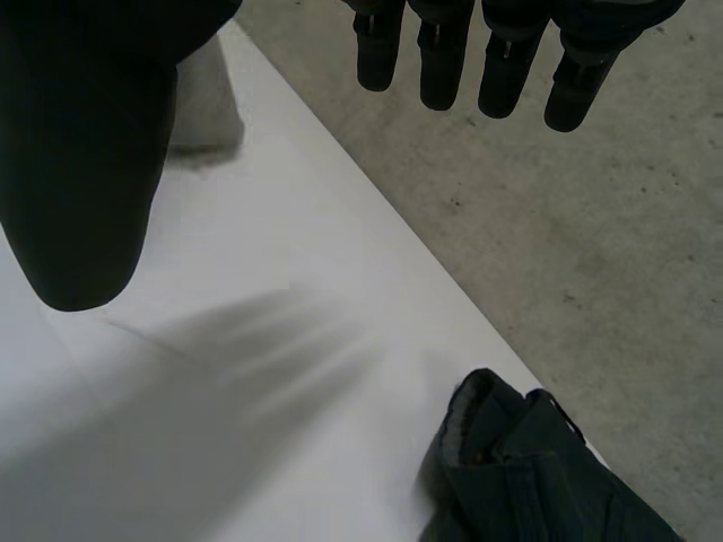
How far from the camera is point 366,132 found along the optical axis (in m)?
0.700

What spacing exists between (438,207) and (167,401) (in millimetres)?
527

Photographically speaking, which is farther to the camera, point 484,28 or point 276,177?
point 484,28

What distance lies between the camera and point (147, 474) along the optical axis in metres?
0.181

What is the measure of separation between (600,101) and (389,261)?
0.340 metres

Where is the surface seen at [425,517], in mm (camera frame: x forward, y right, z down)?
(277, 42, 157)

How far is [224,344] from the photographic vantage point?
0.838 feet

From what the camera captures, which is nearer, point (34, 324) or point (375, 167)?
point (34, 324)

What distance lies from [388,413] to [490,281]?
377 millimetres

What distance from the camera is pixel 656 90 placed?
532mm

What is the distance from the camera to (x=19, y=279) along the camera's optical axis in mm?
197

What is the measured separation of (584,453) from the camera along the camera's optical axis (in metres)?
0.360

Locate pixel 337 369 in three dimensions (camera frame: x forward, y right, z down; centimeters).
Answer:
(31.4, -1.4, 7.2)

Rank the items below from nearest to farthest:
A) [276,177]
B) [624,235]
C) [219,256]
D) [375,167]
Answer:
[219,256] < [276,177] < [624,235] < [375,167]

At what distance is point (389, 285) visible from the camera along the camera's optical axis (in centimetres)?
47.4

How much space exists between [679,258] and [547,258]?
15.2 cm

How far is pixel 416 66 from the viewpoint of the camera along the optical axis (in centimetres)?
65.2

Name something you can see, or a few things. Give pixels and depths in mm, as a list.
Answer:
- grey floor (589,226): 583 mm
